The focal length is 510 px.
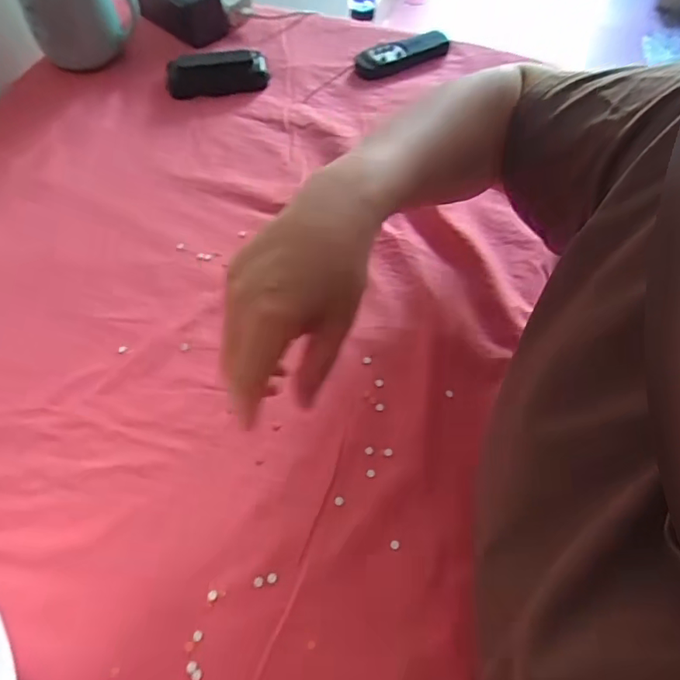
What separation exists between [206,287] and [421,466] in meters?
0.221

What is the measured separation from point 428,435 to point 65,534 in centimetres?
24.1

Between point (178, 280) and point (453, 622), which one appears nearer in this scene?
point (453, 622)

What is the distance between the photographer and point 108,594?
0.994 feet

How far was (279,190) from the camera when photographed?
0.478m

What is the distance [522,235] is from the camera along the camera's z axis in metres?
0.449

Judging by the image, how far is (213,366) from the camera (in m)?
0.381

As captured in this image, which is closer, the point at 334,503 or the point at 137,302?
the point at 334,503

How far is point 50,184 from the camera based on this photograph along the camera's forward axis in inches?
19.13

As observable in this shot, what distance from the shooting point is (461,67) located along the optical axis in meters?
0.595

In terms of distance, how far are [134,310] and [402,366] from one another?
0.216 meters

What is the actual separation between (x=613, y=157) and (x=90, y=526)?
37.8cm

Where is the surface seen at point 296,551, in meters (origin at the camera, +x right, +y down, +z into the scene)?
(-0.026, 0.129, 0.313)

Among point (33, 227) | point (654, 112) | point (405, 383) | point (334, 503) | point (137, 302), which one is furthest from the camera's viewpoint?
point (33, 227)

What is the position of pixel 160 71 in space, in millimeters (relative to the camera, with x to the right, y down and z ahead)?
(-199, -297, 570)

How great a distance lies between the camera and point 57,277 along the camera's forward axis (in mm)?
428

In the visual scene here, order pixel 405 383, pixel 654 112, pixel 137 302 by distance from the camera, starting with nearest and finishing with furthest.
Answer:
pixel 654 112
pixel 405 383
pixel 137 302

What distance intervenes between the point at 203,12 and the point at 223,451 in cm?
50.8

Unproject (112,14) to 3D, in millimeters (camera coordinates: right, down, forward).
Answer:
(-248, -355, 561)

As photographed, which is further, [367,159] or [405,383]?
[405,383]

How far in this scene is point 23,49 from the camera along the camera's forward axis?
22.24 inches

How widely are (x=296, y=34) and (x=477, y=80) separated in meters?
0.366

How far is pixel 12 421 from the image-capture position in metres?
0.359
